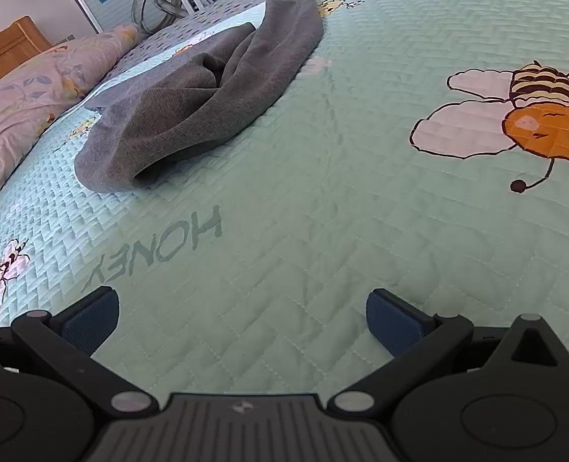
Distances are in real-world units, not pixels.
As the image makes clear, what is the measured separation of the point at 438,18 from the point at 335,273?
337mm

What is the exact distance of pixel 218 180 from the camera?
0.987ft

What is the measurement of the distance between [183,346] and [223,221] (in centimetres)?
9.6

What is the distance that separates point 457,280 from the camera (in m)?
0.154

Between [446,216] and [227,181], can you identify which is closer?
[446,216]

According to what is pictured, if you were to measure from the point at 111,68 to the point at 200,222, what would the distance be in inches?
57.21

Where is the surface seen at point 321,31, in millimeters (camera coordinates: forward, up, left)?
(448, 259, -54)

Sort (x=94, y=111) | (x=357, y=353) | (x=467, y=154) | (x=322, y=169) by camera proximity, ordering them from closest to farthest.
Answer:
(x=357, y=353) < (x=467, y=154) < (x=322, y=169) < (x=94, y=111)

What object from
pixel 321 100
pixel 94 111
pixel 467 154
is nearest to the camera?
pixel 467 154

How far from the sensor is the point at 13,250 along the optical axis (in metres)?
0.430

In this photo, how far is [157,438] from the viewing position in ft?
0.165

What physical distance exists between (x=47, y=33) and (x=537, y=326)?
2.615 metres

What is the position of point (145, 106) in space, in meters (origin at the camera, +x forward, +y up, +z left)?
(0.329, 0.117, 0.131)

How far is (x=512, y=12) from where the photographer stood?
0.294m

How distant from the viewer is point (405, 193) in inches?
8.01

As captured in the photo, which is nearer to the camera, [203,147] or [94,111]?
[203,147]

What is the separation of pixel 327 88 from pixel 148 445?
33.5 cm

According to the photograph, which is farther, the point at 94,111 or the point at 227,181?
the point at 94,111

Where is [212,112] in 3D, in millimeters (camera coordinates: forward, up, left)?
(335, 109, 65)

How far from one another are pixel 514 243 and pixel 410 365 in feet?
0.369

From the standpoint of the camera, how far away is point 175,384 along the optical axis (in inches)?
6.97

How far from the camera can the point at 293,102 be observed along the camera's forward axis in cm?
34.4

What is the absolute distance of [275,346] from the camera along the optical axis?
17.2cm
